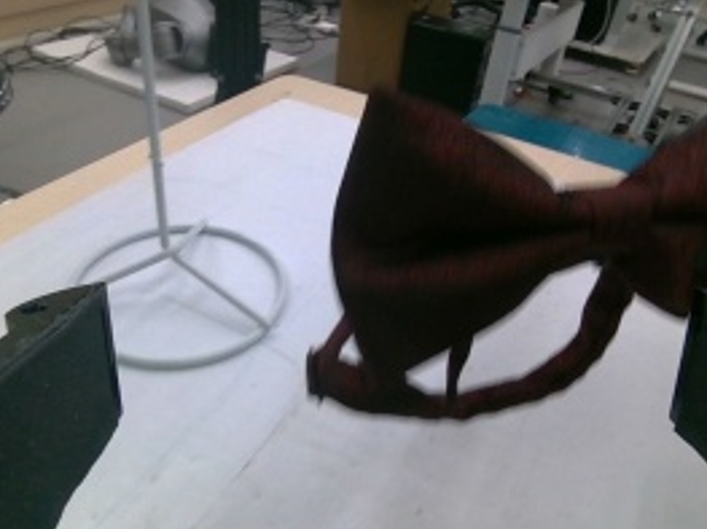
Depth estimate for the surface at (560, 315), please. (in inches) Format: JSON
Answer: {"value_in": 15.3}
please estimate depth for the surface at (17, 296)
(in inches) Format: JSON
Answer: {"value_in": 13.8}
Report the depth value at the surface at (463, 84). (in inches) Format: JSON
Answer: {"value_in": 81.8}
